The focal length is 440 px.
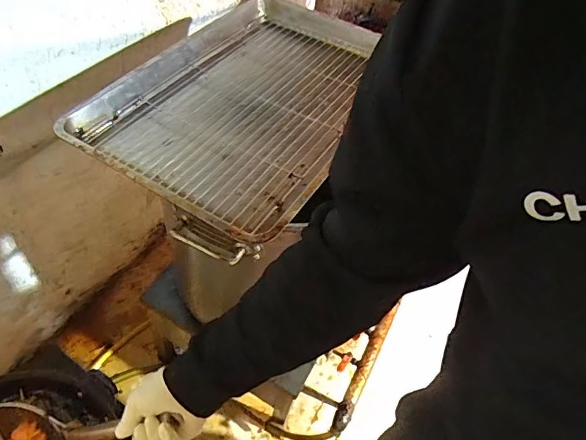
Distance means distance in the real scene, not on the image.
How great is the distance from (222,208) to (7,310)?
88.0 centimetres

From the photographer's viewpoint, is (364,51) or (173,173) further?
(364,51)

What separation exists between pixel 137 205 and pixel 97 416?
0.77m

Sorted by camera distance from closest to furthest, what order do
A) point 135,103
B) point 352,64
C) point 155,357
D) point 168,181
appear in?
point 168,181, point 135,103, point 352,64, point 155,357

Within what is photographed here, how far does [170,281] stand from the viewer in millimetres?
1073

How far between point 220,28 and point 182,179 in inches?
16.62

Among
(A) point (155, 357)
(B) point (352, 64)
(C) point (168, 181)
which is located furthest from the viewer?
(A) point (155, 357)

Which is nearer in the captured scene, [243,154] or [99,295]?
[243,154]

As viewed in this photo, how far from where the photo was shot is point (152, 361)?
1.32 m

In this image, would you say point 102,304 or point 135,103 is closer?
point 135,103

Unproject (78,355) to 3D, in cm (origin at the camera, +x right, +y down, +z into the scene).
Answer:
(-67.6, 42.7, 131.7)

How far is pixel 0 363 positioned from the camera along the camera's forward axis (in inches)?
45.95

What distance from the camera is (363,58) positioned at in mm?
904

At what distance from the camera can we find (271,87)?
2.667 feet

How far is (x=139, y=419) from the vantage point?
1.723 feet

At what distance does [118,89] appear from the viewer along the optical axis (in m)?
0.72

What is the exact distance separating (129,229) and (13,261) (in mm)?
421

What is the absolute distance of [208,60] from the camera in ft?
2.79

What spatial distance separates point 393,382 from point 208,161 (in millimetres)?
929

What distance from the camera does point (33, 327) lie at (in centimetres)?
123.0

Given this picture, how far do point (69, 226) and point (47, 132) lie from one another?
33.3 centimetres

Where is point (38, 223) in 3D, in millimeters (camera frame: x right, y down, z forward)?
(-654, 9, 1073)

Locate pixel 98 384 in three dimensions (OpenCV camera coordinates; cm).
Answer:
(-34.7, 29.3, 74.9)
